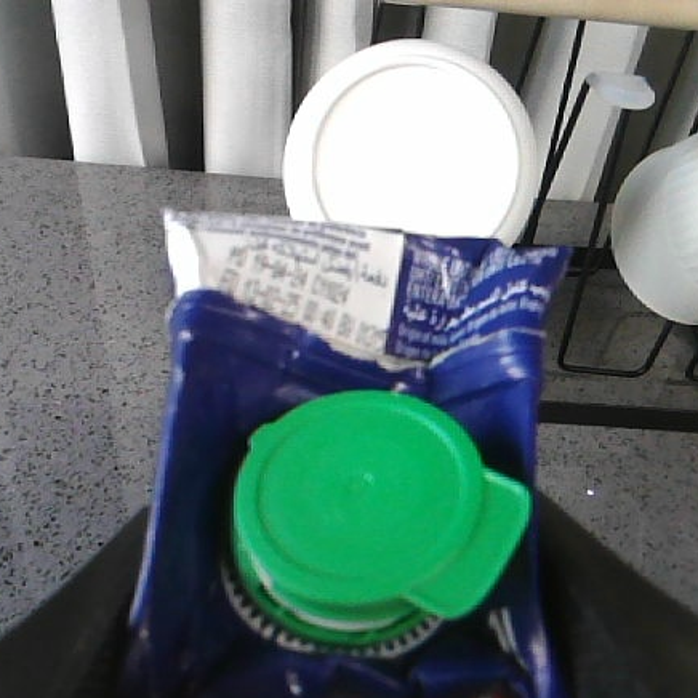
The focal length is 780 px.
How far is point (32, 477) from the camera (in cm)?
32.4
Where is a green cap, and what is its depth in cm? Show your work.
Pixel: (377, 527)
Endpoints: (266, 425), (463, 613)
Size in pixels = √((463 - 266)² + (613 - 425)²) = 272 px
Real size ≈ 2.9 cm
Distance = focal length · real size / size in pixels = 780 · 2.9 / 272 = 8.3 cm
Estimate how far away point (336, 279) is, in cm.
9.7
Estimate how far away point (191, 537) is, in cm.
8.6
